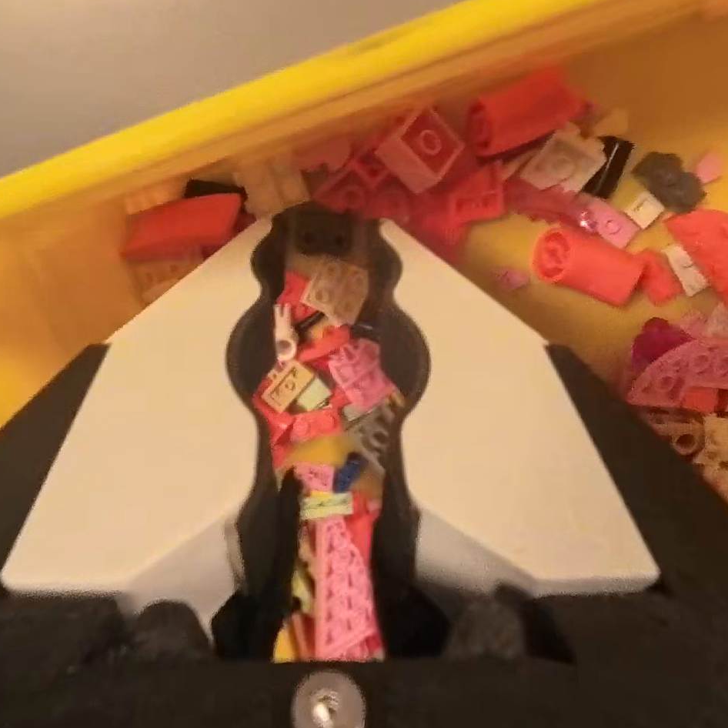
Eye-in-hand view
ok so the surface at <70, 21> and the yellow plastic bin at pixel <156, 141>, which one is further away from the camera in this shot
The surface at <70, 21>

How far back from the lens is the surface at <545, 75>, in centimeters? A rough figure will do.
Approx. 15 cm

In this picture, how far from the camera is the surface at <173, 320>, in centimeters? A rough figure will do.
Approx. 10 cm

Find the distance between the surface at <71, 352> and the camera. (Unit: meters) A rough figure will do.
Approx. 0.14 m

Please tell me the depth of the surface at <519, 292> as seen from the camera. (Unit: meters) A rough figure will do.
Approx. 0.19 m

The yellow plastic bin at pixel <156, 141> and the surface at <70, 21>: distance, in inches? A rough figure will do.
Approx. 5 in

